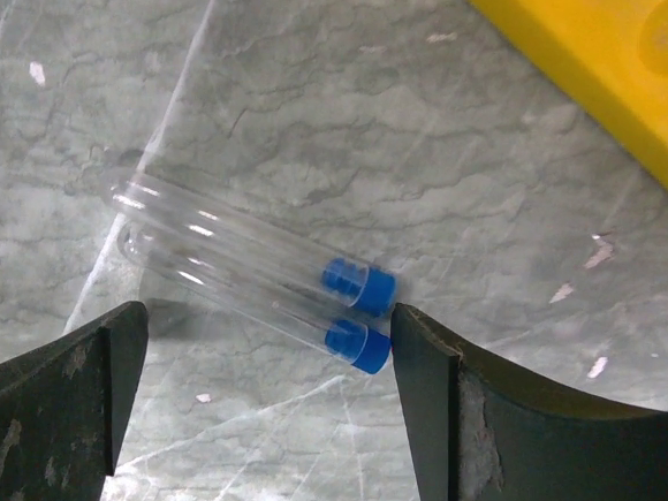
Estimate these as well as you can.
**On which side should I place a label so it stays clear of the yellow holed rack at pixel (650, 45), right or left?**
Left.

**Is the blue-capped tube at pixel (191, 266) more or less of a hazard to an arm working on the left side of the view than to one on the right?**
More.

